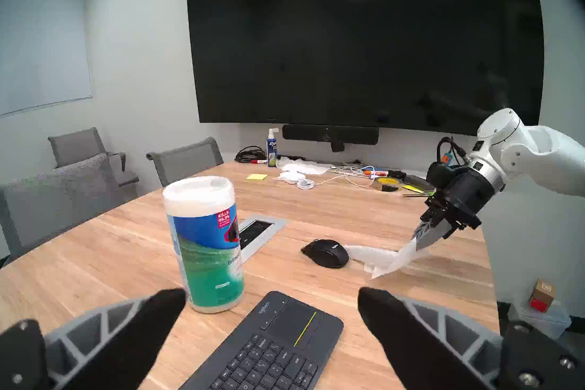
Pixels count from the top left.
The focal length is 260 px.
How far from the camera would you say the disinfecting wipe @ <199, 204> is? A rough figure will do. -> 346 mm.
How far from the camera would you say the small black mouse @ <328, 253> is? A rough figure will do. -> 531 mm.
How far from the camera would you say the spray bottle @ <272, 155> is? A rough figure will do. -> 1298 mm.
